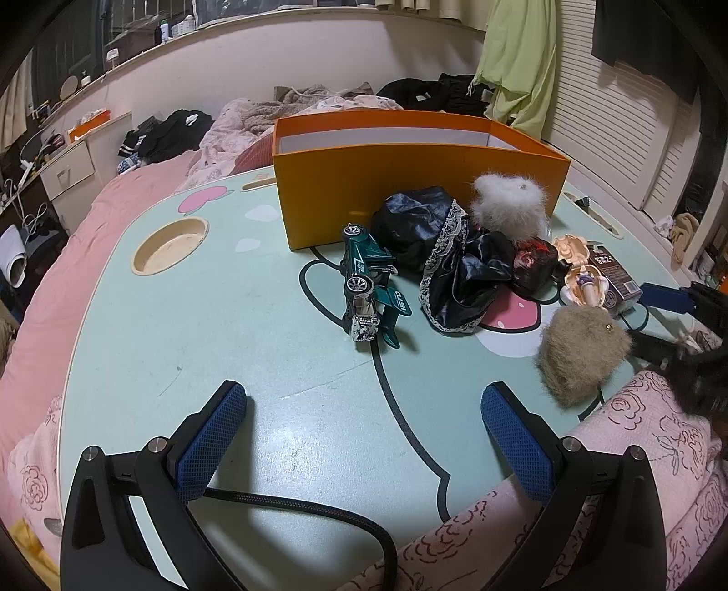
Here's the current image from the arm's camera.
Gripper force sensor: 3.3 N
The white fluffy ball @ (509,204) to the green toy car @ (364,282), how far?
Around 9.0 centimeters
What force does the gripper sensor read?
The gripper force sensor reads 3.3 N.
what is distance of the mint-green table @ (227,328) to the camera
Around 13.8 centimeters
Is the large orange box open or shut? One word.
Open
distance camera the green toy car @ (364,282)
Around 12.1 centimeters
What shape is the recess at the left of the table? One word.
Oval
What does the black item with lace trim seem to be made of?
It seems to be made of shiny, satin-like fabric.
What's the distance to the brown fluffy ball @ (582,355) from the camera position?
Around 9.3 centimeters
